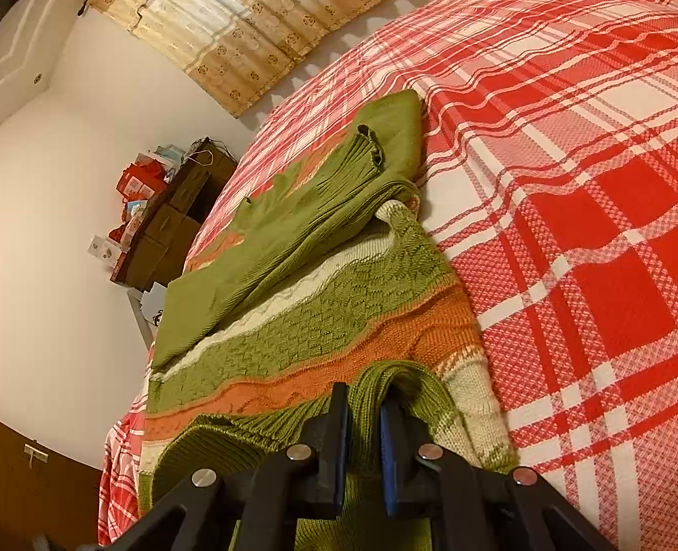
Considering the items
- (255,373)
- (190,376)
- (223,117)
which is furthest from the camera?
(223,117)

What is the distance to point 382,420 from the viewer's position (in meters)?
0.086

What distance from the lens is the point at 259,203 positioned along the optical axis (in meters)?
0.407

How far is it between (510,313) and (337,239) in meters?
0.117

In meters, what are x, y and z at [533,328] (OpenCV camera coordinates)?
(0.068, 0.017, 0.092)

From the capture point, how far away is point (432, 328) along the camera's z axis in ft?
0.373

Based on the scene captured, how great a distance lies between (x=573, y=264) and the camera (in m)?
0.084

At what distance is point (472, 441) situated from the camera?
0.080 m

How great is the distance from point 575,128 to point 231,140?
8.297 feet

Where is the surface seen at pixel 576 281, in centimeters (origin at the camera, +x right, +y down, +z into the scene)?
(7.8, 0.0, 8.1)

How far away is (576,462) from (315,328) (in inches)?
5.64

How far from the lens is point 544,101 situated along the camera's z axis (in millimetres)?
145

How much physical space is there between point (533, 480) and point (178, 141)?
9.244ft

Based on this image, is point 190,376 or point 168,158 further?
point 168,158

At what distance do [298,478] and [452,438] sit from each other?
48 millimetres

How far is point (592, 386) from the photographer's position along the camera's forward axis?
0.064 meters

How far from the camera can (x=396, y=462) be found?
0.216 ft

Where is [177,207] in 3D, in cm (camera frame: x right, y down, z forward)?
(-101.0, -45.0, 172.6)

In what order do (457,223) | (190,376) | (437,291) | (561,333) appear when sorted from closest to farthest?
(561,333), (437,291), (457,223), (190,376)

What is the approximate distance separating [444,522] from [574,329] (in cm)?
7.2

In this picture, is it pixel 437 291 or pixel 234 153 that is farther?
pixel 234 153

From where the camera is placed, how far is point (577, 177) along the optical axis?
103 mm

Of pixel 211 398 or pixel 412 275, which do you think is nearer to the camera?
pixel 412 275
